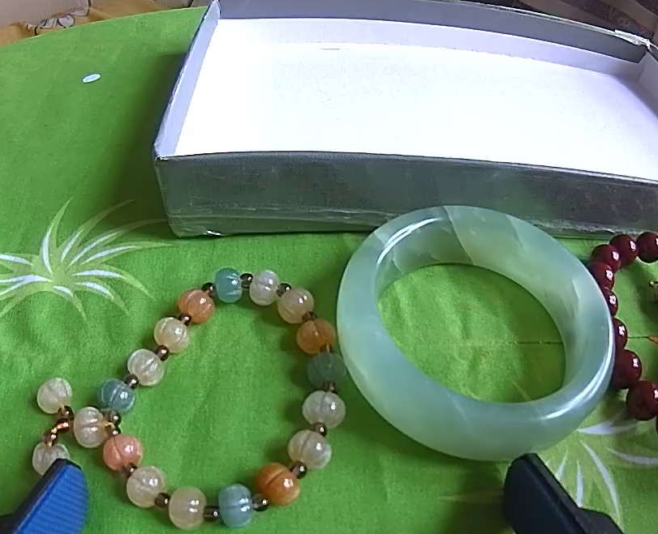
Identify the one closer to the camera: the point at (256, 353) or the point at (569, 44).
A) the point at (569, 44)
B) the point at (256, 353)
B)
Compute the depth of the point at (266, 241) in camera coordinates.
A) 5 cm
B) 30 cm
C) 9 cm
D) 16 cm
D)
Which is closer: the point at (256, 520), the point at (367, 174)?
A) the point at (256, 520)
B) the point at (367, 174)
A)
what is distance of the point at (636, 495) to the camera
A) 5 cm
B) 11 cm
B)
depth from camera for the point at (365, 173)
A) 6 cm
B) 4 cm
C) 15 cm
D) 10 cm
C)
